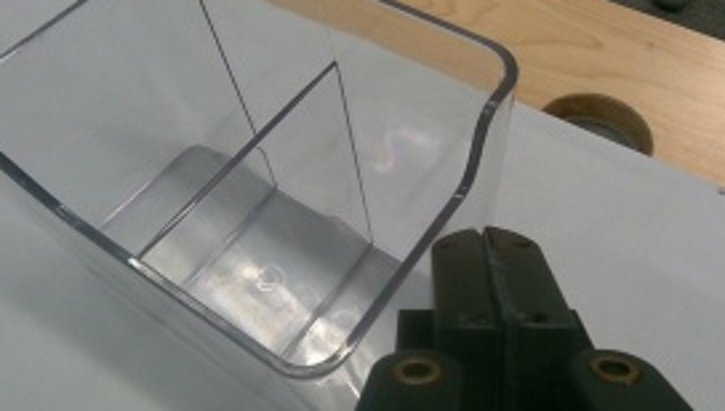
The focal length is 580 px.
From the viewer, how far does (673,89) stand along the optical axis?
244mm

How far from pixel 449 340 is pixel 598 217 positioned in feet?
0.441

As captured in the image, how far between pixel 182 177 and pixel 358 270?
77 millimetres

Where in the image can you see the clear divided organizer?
(195,193)

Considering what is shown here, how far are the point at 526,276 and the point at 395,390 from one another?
3.3 cm

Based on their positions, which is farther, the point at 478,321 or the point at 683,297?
the point at 683,297

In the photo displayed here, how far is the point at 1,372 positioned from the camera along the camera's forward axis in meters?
0.185

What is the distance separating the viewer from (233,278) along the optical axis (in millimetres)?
196

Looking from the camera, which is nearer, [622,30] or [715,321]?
[715,321]

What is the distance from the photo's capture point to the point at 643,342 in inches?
6.49

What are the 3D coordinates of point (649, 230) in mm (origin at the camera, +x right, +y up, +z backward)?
(97, -8, -186)

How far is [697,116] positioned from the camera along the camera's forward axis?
0.771ft

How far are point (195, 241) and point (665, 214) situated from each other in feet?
0.528

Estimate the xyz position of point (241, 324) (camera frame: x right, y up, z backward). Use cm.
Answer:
(-3.8, -3.8, -18.6)

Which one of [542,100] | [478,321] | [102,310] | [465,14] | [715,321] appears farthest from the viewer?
[465,14]

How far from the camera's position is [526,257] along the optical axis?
0.096m

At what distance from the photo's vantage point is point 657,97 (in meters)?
0.243

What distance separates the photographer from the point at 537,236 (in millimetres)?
190
